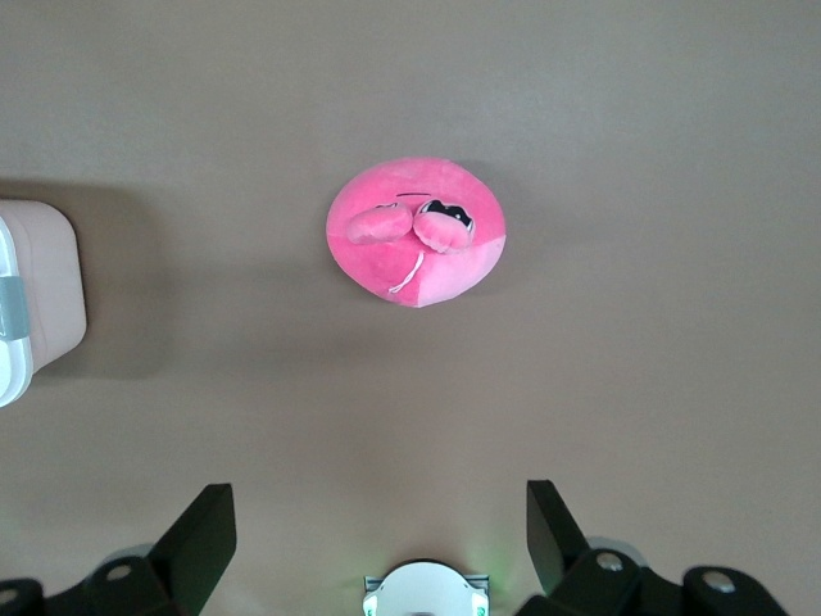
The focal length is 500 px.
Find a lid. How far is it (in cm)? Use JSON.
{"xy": [16, 345], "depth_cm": 50.8}
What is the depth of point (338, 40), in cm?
55.8
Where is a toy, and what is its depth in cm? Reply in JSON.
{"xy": [414, 230], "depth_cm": 44.7}
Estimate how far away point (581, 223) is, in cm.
60.2
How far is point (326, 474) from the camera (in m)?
0.707
